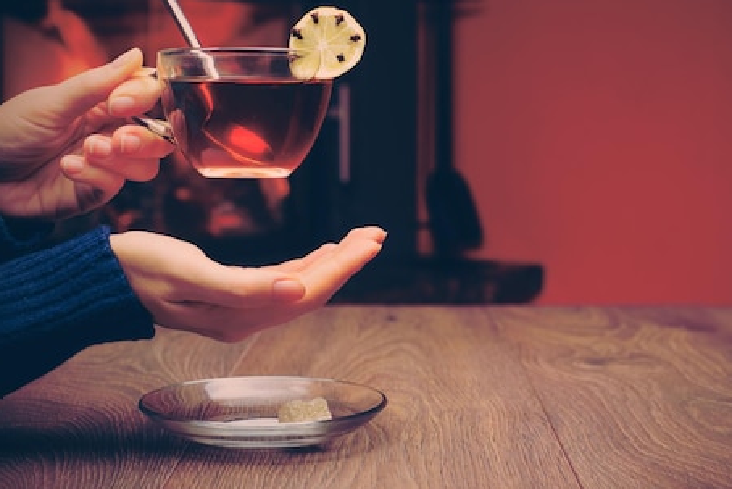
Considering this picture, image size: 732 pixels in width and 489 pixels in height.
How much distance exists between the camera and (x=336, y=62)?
0.81 meters

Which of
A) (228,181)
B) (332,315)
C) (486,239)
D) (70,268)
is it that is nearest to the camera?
(70,268)

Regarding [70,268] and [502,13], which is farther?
[502,13]

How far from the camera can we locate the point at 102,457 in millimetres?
692

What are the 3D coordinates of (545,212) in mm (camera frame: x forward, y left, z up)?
(3365, -555, 100)

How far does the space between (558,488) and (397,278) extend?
2446mm

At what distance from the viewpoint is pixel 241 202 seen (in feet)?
9.77

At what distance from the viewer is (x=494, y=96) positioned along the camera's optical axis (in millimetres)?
3369

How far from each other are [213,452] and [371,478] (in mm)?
115

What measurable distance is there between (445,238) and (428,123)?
408 mm

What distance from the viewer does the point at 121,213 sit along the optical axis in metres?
2.83

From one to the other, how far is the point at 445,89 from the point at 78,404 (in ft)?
8.32

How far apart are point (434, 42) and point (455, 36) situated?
8 cm

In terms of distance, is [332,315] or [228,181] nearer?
[332,315]

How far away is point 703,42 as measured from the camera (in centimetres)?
320

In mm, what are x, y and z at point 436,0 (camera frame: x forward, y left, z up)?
(3262, -210, 729)

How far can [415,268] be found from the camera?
322 cm

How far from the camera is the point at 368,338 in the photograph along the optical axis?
111 centimetres

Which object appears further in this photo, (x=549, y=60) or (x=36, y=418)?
(x=549, y=60)

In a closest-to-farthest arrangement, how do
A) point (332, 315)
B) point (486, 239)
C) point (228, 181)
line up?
point (332, 315) → point (228, 181) → point (486, 239)

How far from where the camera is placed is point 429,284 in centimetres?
301

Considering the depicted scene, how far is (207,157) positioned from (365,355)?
0.30 metres

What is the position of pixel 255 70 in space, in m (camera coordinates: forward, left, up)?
(0.75, 0.08, 0.12)
